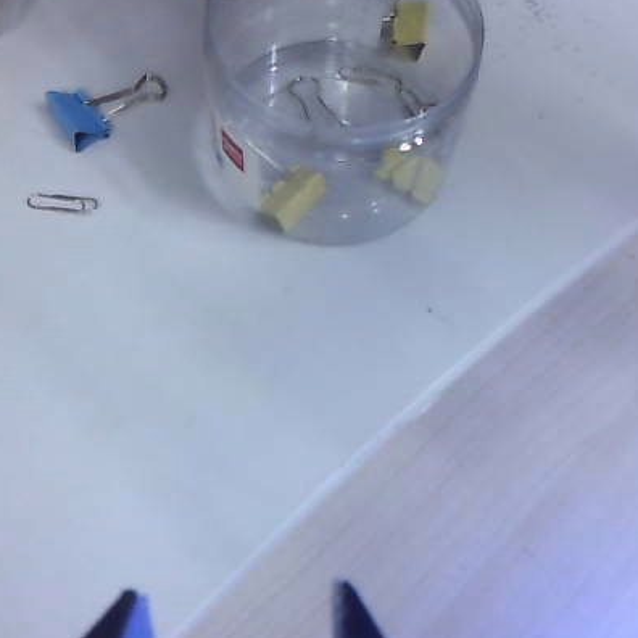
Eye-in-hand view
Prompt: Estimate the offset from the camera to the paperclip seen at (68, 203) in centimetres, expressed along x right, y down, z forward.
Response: (-9.8, -4.4, 29.4)

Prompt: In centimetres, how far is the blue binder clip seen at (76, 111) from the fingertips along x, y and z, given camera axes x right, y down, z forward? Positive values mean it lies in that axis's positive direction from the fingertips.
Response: (-8.9, -12.2, 21.0)

